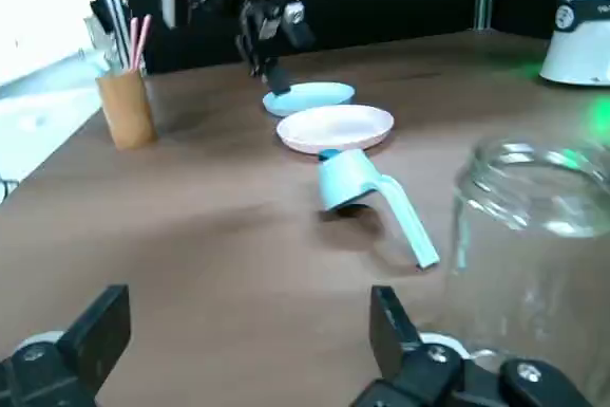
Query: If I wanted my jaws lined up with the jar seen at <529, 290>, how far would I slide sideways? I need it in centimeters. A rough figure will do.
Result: 14 centimeters right.
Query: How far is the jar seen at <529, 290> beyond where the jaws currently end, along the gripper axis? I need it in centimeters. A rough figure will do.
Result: 6 centimeters.
